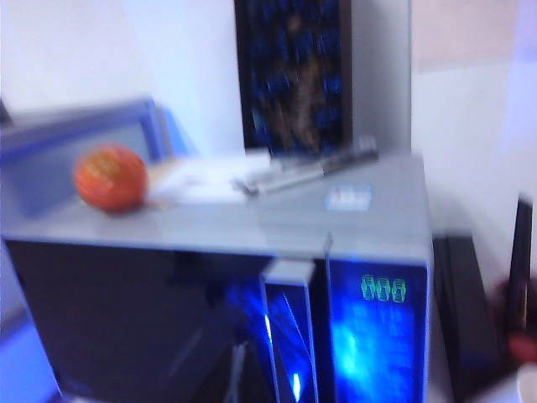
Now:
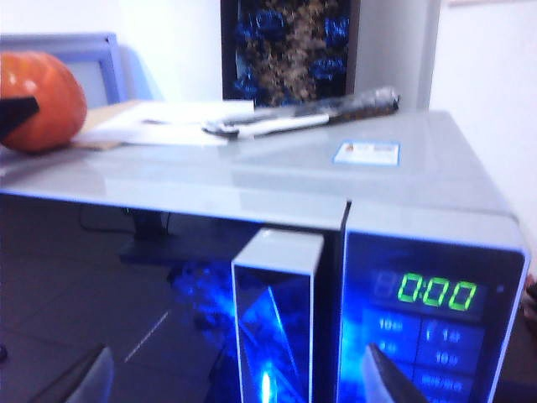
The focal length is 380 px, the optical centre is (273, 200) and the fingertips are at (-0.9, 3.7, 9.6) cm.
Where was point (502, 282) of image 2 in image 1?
[418, 284]
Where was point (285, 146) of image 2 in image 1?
[293, 196]
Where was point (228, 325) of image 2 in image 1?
[261, 322]
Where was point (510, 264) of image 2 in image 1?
[419, 273]
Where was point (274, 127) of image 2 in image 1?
[284, 182]
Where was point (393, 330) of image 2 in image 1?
[363, 317]
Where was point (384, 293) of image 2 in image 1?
[355, 294]
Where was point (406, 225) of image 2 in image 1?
[361, 251]
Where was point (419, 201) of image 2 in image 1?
[375, 234]
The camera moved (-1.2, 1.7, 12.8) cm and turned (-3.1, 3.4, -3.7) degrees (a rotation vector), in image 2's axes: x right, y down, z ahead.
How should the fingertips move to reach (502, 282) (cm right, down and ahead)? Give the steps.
Same point in image 1: (418, 284)
Lens distortion: small
Without the rotation = (418, 284) rotated by (3.1, -3.4, 3.7) degrees = (386, 269)
Disparity in x = 386 − 502 = -116 px
Pixels from centre = 386 − 273 = 113 px
Depth = (focal length × move right − pixels from centre × move ahead) / disparity = (380 × (-1.2) − 113 × 12.8) / (-116) = (-456 − 1446.4) / (-116) = -1902.4 / (-116) = 16.4 cm
Right of the camera ≈ 9.7 cm
Down from the camera ≈ 3.5 cm
Offset = (right, down, depth) − fingertips = (9.7, 3.5, 16.4) − (-0.9, 3.7, 9.6) = (10.6, -0.2, 6.8) cm
Is that point where the fingertips would close? no
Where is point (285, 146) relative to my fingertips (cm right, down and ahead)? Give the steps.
Same point in image 1: (293, 196)
Lens distortion: small
Without the rotation = (293, 196) rotated by (3.1, -3.4, 3.7) degrees = (271, 176)
Disparity in y = 176 − 146 = 30 px
Pixels from centre = 176 − 200 = -24 px
Depth = (focal length × move down − pixels from centre × move ahead) / disparity = (380 × 1.7 − (-24) × 12.8) / 30 = (646 − (-307.2)) / 30 = 953.2 / 30 = 31.8 cm
Right of the camera = (x − centre x) × depth / focal length = (285 − 273) × 31.8 / 380 = 1.0 cm
Down from the camera = (y − centre y) × depth / focal length = (146 − 200) × 31.8 / 380 = -4.5 cm
Offset = (right, down, depth) − fingertips = (1.0, -4.5, 31.8) − (-0.9, 3.7, 9.6) = (1.9, -8.2, 22.2) cm
Is that point where the fingertips would close? no
